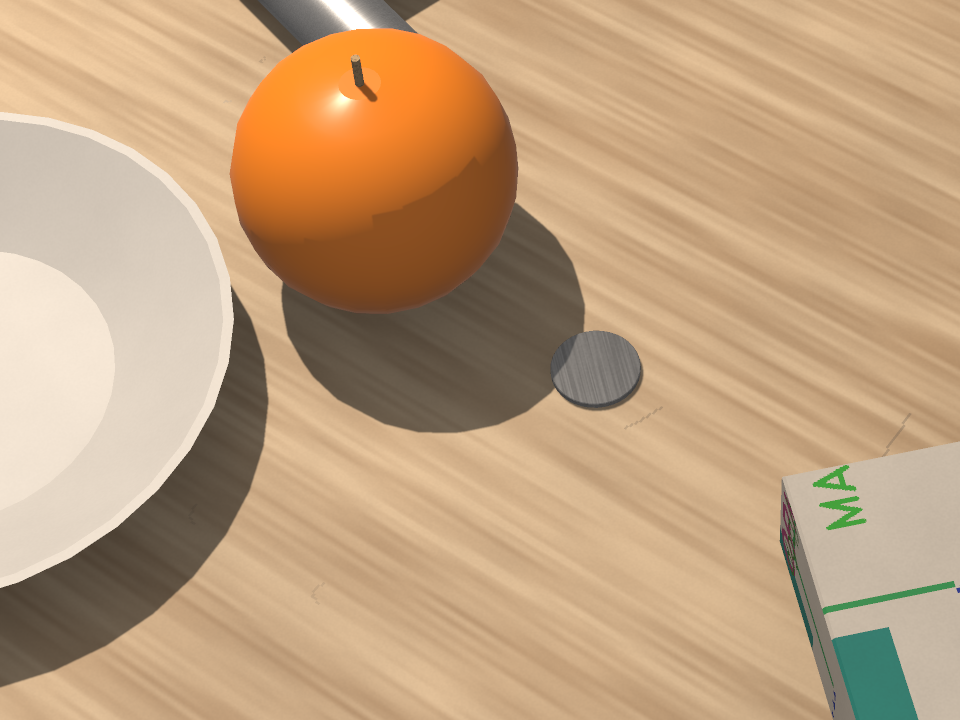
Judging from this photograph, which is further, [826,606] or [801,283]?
[801,283]

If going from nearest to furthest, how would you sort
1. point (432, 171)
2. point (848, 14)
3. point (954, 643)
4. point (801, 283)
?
1. point (954, 643)
2. point (432, 171)
3. point (801, 283)
4. point (848, 14)

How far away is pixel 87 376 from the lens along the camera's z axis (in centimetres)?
74.3

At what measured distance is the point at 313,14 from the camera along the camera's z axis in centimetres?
79.1

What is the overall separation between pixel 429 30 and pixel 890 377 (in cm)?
19.0

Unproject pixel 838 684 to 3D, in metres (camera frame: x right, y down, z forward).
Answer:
(0.088, 0.080, 0.647)

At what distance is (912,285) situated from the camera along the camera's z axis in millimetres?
744

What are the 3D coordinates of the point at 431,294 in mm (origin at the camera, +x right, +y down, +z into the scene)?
(-13, -18, 724)

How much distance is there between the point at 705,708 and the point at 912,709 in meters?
0.06

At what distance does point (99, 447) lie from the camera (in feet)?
2.38

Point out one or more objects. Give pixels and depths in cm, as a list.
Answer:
- coin (595, 369): 73.3 cm

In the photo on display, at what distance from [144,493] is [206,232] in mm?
88

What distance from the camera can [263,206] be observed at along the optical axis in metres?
0.71

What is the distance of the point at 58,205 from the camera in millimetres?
770

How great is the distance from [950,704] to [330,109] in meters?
0.23

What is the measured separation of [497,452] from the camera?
0.72m

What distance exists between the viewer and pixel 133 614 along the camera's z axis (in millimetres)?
701

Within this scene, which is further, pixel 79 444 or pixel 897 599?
pixel 79 444
